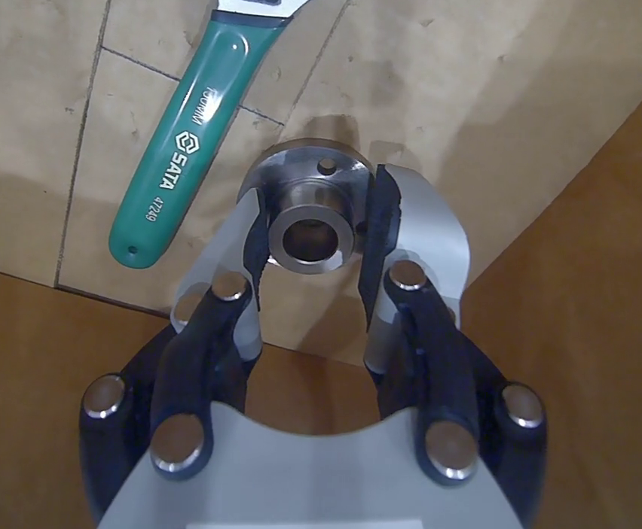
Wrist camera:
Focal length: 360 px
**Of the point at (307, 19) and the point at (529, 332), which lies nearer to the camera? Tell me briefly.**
The point at (307, 19), I think.

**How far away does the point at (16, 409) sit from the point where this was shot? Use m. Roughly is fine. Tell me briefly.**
About 0.13 m from the camera.

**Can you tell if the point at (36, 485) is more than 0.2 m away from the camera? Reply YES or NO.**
NO

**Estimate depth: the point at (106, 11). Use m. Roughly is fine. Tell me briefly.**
I'd say 0.09 m.

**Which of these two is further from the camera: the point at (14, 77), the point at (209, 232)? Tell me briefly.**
Farther: the point at (209, 232)

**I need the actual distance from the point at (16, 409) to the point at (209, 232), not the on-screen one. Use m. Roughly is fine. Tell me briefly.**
That's roughly 0.09 m.

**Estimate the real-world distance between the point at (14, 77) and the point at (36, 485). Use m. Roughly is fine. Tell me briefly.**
Approximately 0.13 m.

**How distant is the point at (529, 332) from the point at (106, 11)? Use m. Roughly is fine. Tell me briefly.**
Roughly 0.18 m in a straight line.

